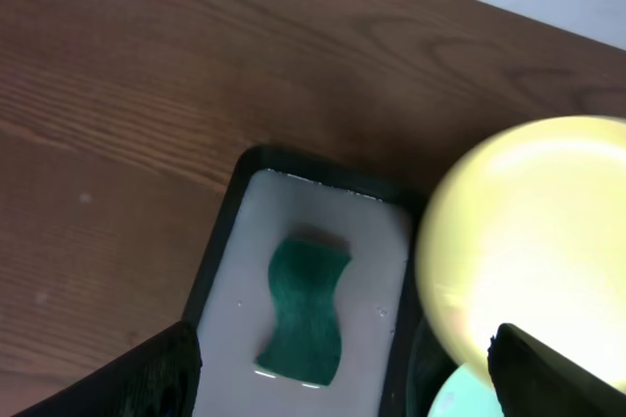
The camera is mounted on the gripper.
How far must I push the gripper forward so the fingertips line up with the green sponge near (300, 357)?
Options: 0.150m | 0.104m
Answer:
0.150m
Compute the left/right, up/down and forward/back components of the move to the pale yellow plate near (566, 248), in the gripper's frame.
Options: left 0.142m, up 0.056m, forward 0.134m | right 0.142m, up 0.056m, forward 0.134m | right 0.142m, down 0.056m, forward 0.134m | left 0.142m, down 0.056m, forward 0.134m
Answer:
right 0.142m, down 0.056m, forward 0.134m
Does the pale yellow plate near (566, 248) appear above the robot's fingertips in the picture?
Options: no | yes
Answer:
yes
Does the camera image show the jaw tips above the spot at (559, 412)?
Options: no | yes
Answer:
yes
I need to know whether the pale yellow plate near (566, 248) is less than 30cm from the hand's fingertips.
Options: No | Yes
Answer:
Yes
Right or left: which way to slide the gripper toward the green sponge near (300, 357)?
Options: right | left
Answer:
left
